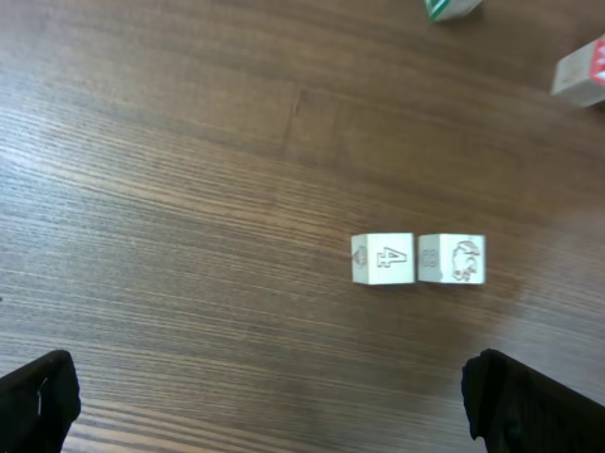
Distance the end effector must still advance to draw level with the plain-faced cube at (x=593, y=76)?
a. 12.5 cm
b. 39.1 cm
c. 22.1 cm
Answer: c
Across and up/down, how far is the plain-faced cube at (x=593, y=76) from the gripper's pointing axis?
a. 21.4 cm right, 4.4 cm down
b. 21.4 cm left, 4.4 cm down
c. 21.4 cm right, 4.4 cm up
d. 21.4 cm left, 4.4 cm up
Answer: c
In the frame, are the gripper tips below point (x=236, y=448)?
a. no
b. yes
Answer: a
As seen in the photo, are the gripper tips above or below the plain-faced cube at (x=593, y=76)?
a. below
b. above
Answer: a
